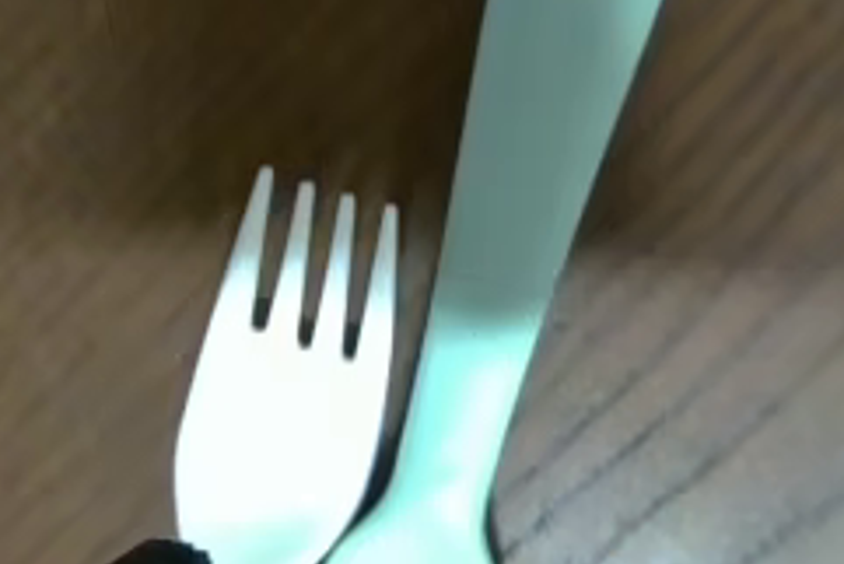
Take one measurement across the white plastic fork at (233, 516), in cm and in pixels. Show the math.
Real span ≈ 2.2 cm
Edges: (175, 501), (330, 543)
Apparent span = √((330 - 175)² + (543 - 501)²) = 161 px
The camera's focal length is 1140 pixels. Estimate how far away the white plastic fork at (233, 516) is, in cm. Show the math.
Depth = focal length × real span / apparent span = 1140 × 2.2 / 161 = 15.6 cm
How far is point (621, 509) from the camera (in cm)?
15.3
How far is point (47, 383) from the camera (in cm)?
15.6
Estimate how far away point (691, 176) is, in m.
0.15
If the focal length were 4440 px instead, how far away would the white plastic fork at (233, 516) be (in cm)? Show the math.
Depth = focal length × real span / apparent span = 4440 × 2.2 / 161 = 60.7 cm
